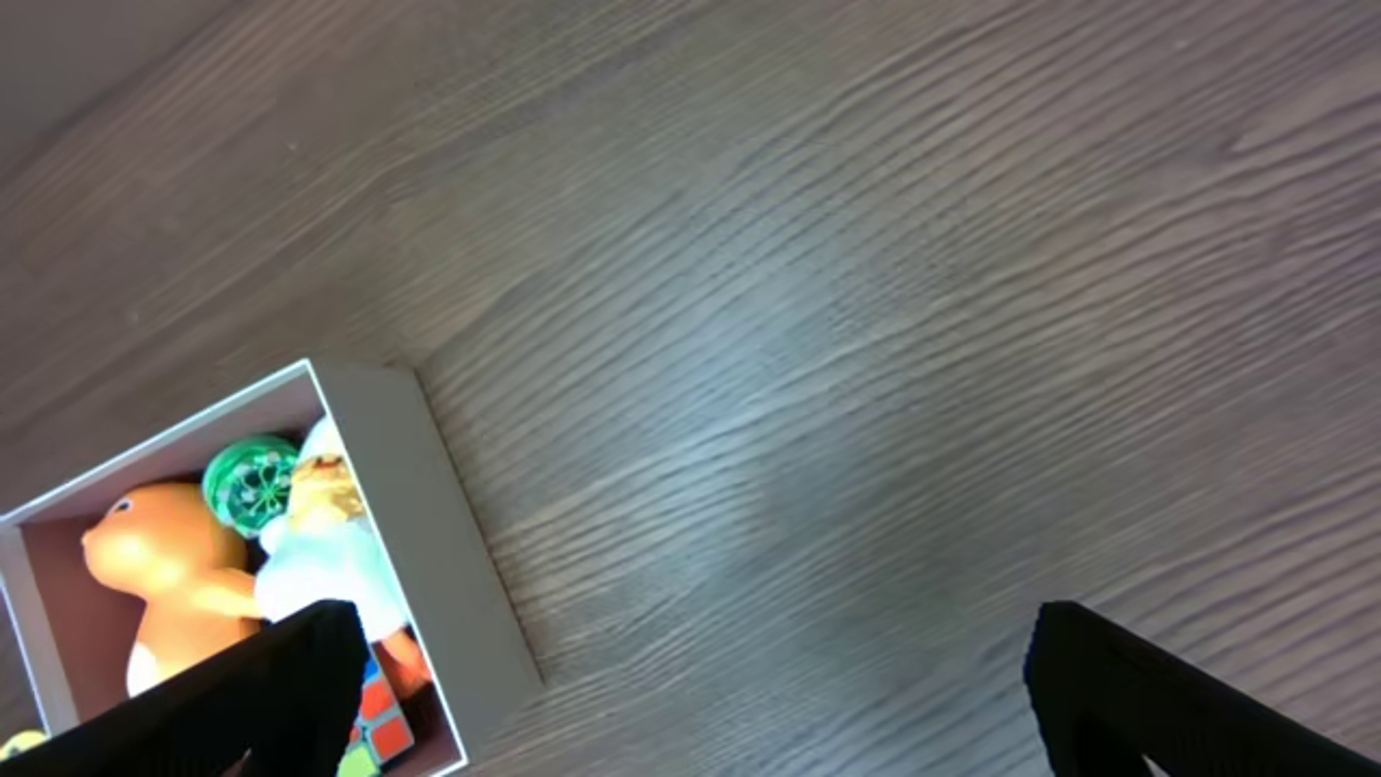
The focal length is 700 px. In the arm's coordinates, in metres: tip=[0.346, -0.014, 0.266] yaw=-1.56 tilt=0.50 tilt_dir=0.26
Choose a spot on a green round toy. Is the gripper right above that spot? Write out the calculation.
Green round toy: at (247, 482)
Going straight down, the gripper lands at: (759, 481)
Gap right in the image ≈ -0.274 m
Gap up in the image ≈ -0.003 m
Image right, in the arm's axes = (cos(yaw), sin(yaw)) = (cos(-1.56), sin(-1.56)) = (0.011, -1.000)
Image up, in the arm's axes = (-sin(yaw), cos(yaw)) = (1.000, 0.011)
Move = gap right × image right + gap up × image up = -0.274 × (0.011, -1.000) + (-0.003) × (1.000, 0.011) = (-0.006, 0.274) m
Goal = tip + move = (0.346, -0.014) + (-0.006, 0.274) = (0.340, 0.260) m
Distance to move = √((-0.006)² + 0.274²) = 0.274 m
Lined up (within 0.02 m)? 0.274 ≥ 0.02, so no
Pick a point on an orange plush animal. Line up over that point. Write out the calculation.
Orange plush animal: at (165, 553)
Going straight down, the gripper lands at: (759, 481)
Gap right in the image ≈ -0.305 m
Gap up in the image ≈ -0.039 m
Image right, in the arm's axes = (cos(yaw), sin(yaw)) = (cos(-1.56), sin(-1.56)) = (0.011, -1.000)
Image up, in the arm's axes = (-sin(yaw), cos(yaw)) = (1.000, 0.011)
Move = gap right × image right + gap up × image up = -0.305 × (0.011, -1.000) + (-0.039) × (1.000, 0.011) = (-0.042, 0.305) m
Goal = tip + move = (0.346, -0.014) + (-0.042, 0.305) = (0.304, 0.291) m
Distance to move = √((-0.042)² + 0.305²) = 0.308 m
Lined up before the move (within 0.02 m)? 0.308 ≥ 0.02, so no
